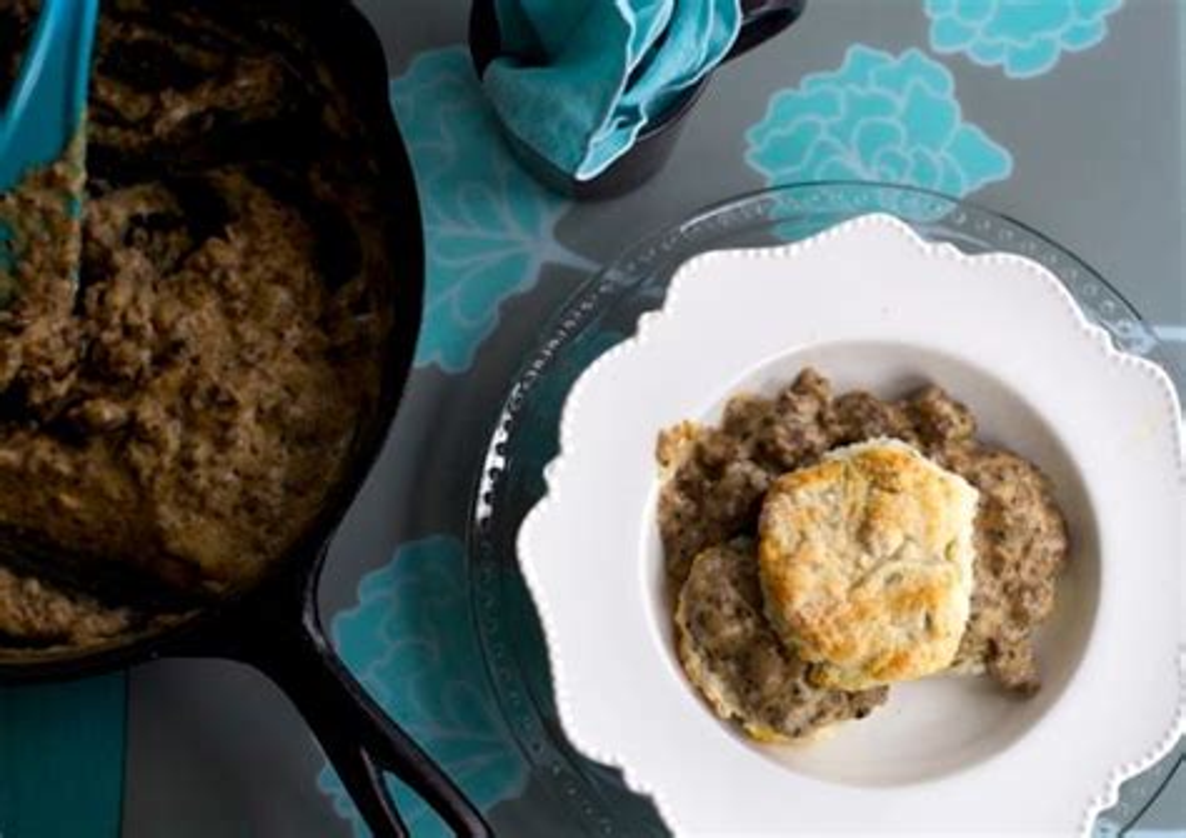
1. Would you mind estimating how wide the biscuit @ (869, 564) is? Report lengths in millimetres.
62 millimetres
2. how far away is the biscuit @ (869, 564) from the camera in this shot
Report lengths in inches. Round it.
32 inches
